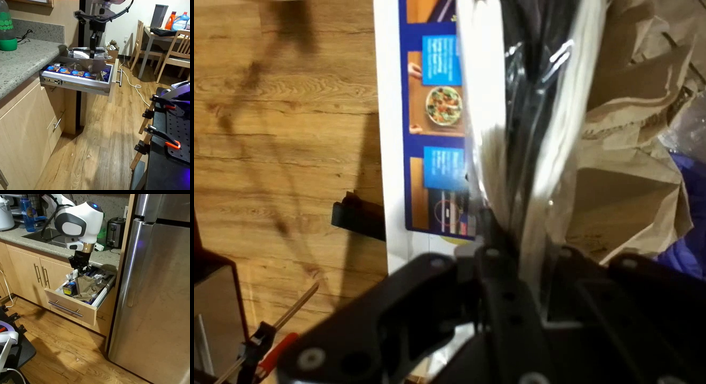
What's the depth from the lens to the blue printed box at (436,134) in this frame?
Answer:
It's roughly 24.0 cm from the lens.
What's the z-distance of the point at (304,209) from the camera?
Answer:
It's roughly 127.1 cm from the lens.
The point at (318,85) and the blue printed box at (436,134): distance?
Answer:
approx 100.4 cm
